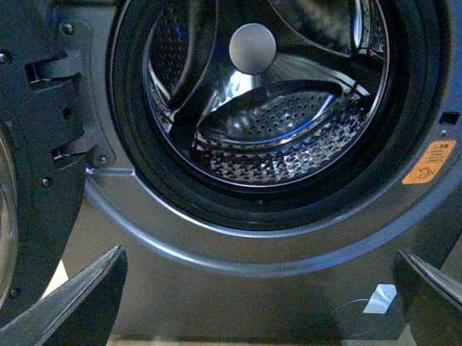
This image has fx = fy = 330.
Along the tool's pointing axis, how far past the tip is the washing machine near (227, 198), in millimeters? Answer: approx. 353 mm
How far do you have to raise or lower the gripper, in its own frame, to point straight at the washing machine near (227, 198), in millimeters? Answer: 185 mm down
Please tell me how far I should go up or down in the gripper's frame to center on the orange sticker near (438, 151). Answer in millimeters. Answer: 83 mm down
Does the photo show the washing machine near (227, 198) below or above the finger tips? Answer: above
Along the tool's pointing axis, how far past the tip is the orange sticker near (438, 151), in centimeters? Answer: approx. 29.2 cm
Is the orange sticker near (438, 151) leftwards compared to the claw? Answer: no
